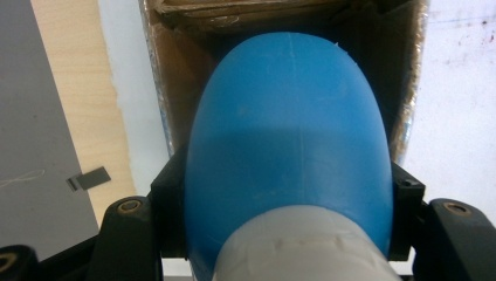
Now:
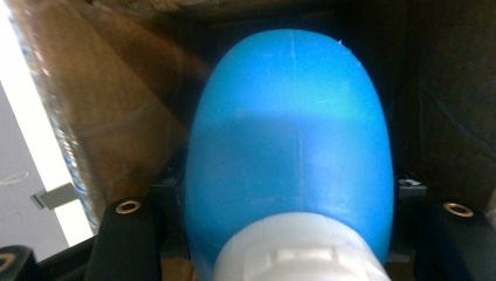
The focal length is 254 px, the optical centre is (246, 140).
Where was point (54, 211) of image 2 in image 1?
[87, 192]
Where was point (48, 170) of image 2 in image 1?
[86, 155]
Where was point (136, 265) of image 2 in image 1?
on the gripper
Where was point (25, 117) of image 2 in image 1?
[71, 110]
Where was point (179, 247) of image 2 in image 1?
on the gripper
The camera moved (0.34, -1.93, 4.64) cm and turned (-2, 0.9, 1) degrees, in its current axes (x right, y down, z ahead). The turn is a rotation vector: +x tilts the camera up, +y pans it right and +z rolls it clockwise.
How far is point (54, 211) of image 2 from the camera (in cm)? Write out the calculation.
In image 1: (87, 192)
Lens distortion: small
With the camera's turn undone = (87, 192) rotated by (2, -0.9, -1) degrees = (83, 186)
Parallax in x = 83 - 54 = 29 px
Pixels from centre = 83 - 246 = -163 px
Depth = (focal length * move right - pixels from centre * move ahead) / parallax = (254 * 0.34 - (-163) * 4.64) / 29 = (86.36 - (-756.32)) / 29 = 842.68 / 29 = 29.1 cm
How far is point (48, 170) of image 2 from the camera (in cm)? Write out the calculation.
In image 1: (86, 155)
Lens distortion: small
With the camera's turn undone = (86, 155) rotated by (2, -0.9, -1) degrees = (81, 149)
Parallax in x = 81 - 48 = 33 px
Pixels from centre = 81 - 246 = -165 px
Depth = (focal length * move right - pixels from centre * move ahead) / parallax = (254 * 0.34 - (-165) * 4.64) / 33 = (86.36 - (-765.6)) / 33 = 851.96 / 33 = 25.8 cm
